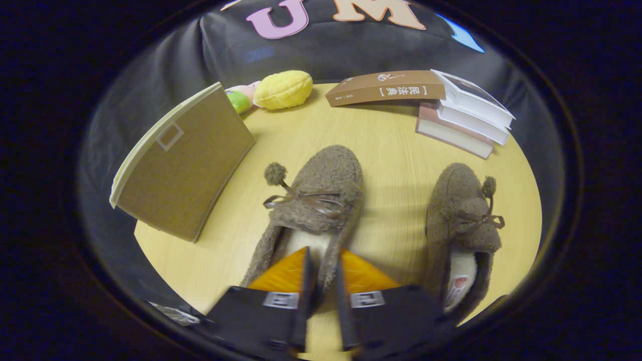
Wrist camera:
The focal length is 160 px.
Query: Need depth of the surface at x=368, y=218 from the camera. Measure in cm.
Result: Roughly 20.1cm from the viewpoint.
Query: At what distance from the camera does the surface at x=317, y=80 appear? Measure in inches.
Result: 22.8in, roughly.
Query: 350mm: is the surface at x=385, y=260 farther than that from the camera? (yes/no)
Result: no
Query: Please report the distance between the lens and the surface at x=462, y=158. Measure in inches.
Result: Roughly 8.5in from the viewpoint.
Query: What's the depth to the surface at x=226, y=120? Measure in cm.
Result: I'd say 23.2cm.
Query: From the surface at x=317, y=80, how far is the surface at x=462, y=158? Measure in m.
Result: About 0.661m apart.
